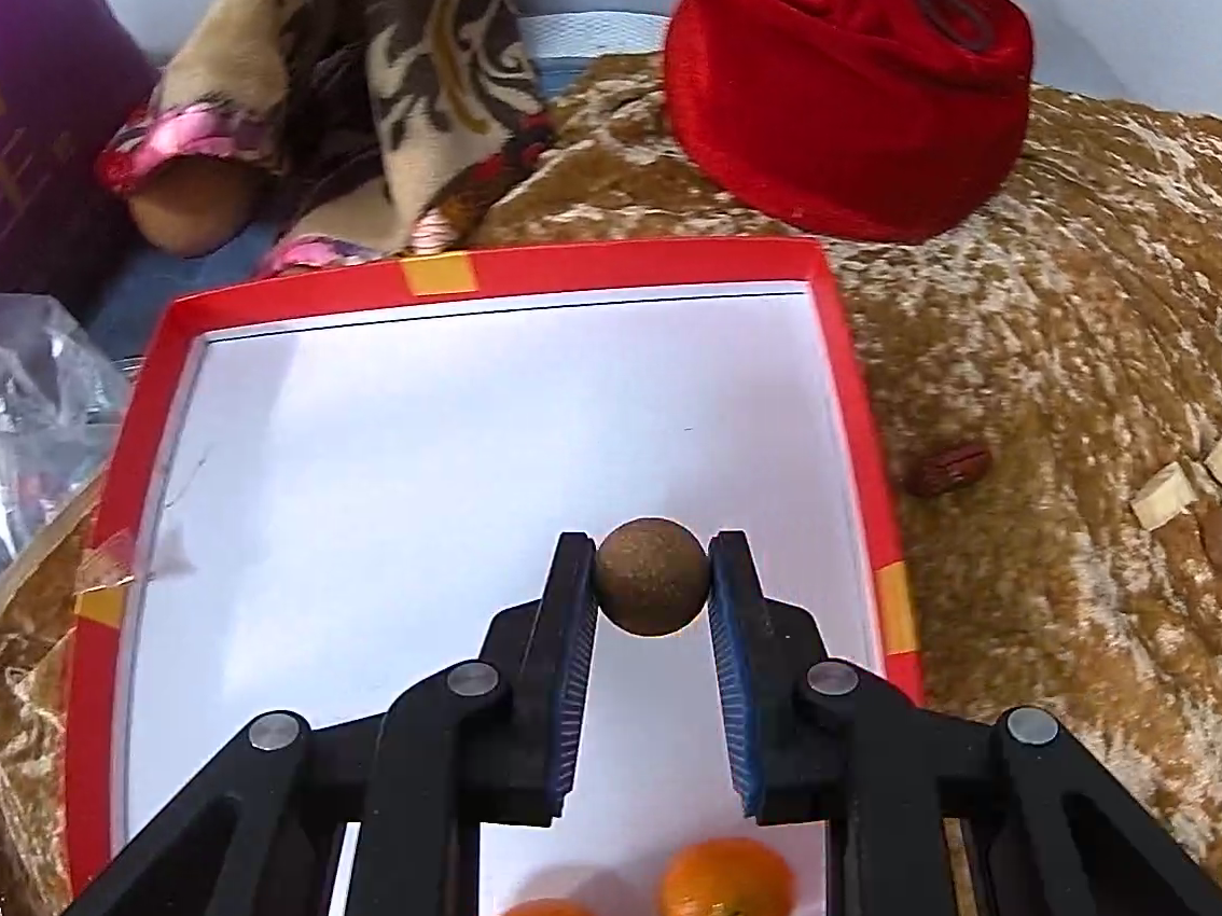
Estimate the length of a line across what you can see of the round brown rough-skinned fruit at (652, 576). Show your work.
Real span ≈ 2.1 cm
Endpoints: (652, 517), (652, 637)
Apparent span = 637 − 517 = 120 px
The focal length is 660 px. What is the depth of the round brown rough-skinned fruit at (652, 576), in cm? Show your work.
Distance = focal length × real span ÷ apparent span = 660 × 2.1 ÷ 120 = 11.6 cm
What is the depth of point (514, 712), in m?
0.072
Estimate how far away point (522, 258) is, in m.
0.216
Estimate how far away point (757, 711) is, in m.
0.073
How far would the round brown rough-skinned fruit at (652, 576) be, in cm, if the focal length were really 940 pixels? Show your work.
Distance = focal length × real span ÷ apparent span = 940 × 2.1 ÷ 120 = 16.4 cm
